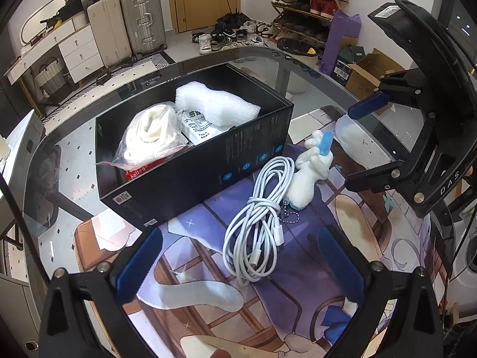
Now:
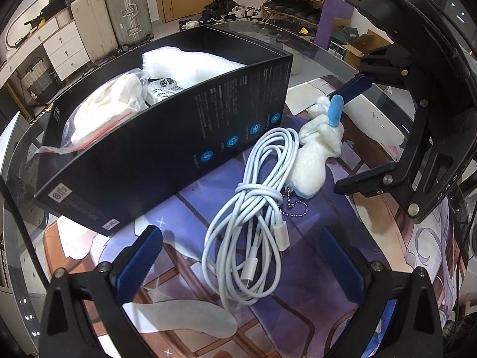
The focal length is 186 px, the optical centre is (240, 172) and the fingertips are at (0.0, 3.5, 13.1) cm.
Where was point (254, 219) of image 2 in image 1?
[259, 222]
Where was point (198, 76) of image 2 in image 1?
[223, 116]
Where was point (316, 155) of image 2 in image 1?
[308, 178]
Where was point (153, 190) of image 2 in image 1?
[185, 199]
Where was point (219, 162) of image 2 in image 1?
[235, 181]
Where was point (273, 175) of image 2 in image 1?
[275, 192]
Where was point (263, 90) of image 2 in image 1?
[271, 131]
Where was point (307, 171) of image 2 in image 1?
[299, 190]
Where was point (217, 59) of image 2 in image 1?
[237, 100]
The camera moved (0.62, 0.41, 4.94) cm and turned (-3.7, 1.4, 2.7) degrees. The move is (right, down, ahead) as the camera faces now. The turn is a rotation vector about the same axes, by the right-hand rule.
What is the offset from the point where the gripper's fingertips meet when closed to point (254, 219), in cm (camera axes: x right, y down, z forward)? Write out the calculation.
In image 1: (259, 222)
Lens distortion: too large to triangulate
Depth: about 11.5 cm
Right of the camera = (x - centre x) * depth / focal length = (254 - 240) * 11.5 / 186 = 0.9 cm
Down from the camera = (y - centre y) * depth / focal length = (219 - 172) * 11.5 / 186 = 2.9 cm
From the fingertips = (right, down, depth) - fingertips = (0.9, 2.9, 11.5) - (0.0, 3.5, 13.1) = (0.9, -0.6, -1.6) cm
Between the fingers? yes
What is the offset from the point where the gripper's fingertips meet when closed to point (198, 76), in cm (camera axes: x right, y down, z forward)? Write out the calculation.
In image 1: (223, 116)
Lens distortion: too large to triangulate
Depth: about 11.4 cm
Right of the camera: about -2.9 cm
Down from the camera: about -6.6 cm
From the fingertips = (right, down, depth) - fingertips = (-2.9, -6.6, 11.4) - (0.0, 3.5, 13.1) = (-2.9, -10.1, -1.7) cm
Between the fingers? no
